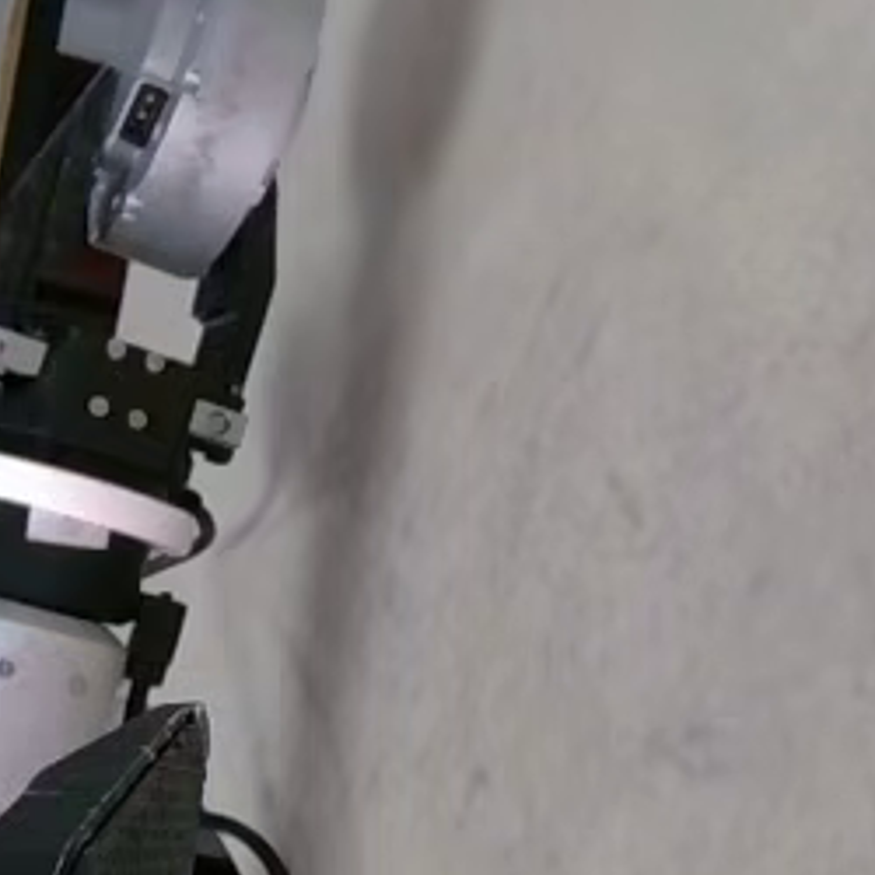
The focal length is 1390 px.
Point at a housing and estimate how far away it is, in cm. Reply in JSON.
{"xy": [208, 43], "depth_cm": 32.0}
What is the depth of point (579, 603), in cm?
25.5
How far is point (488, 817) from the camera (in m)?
0.269
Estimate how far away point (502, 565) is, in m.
0.283
